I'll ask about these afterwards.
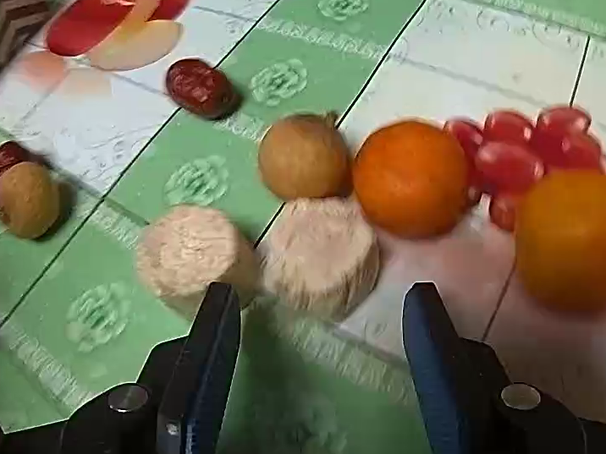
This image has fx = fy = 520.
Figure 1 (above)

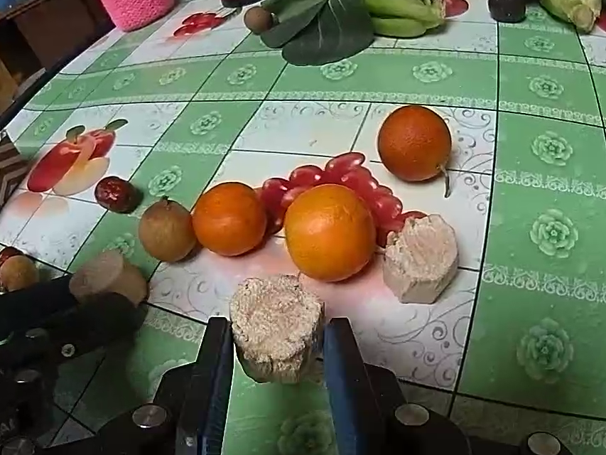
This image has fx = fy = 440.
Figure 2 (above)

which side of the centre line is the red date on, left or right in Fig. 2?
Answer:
left
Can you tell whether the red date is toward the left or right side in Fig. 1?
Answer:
left
